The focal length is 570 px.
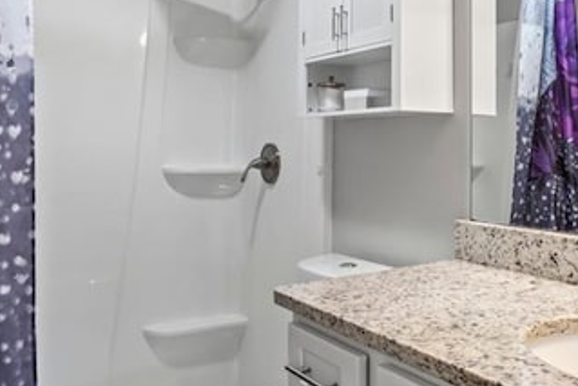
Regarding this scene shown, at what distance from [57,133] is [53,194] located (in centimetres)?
24

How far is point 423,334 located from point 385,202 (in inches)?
37.0

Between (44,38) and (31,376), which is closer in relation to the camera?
(31,376)

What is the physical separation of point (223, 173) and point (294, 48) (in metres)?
0.69

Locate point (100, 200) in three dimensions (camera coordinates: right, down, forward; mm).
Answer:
(-731, 22, 2482)

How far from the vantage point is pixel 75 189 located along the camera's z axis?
2.44 m

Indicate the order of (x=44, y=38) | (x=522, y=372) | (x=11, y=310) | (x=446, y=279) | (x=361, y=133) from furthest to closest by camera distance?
(x=44, y=38) > (x=361, y=133) > (x=11, y=310) > (x=446, y=279) > (x=522, y=372)

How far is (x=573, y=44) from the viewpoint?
1220mm

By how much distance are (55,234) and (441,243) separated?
1534mm

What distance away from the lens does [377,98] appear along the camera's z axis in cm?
162

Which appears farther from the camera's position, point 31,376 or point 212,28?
point 212,28

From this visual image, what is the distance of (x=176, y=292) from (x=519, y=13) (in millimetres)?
1873

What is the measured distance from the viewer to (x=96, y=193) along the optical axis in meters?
2.48

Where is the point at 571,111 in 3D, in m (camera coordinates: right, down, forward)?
(0.66, -0.19, 1.24)

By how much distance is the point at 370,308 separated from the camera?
41.6 inches

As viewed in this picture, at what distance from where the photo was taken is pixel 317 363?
43.8 inches

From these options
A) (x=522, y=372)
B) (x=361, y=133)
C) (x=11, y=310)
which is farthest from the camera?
(x=361, y=133)

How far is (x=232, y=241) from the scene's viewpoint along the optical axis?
2709 mm

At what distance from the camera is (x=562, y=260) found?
3.93ft

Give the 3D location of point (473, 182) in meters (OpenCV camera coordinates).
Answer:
(0.49, -0.03, 1.47)

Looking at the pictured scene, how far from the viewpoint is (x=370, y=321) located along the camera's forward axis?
3.22 feet

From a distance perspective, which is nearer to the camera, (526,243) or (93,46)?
(526,243)

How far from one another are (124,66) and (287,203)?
0.89 meters
